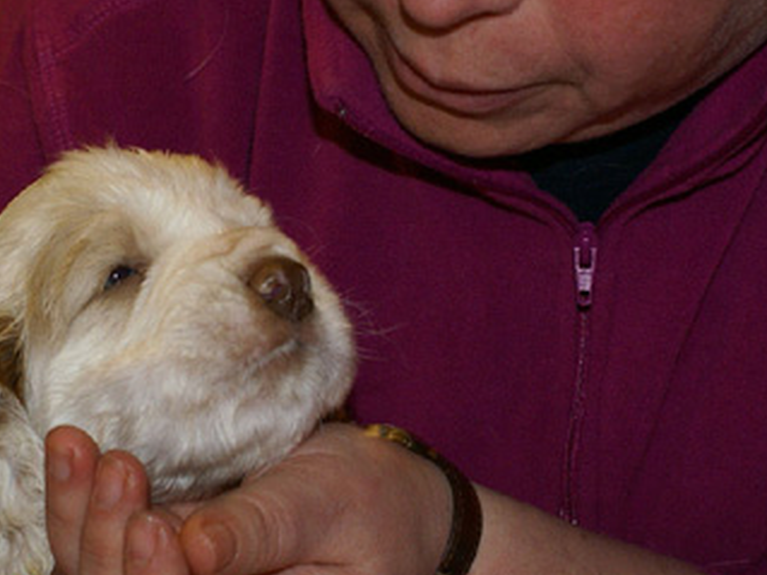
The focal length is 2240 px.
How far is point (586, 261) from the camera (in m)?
0.727
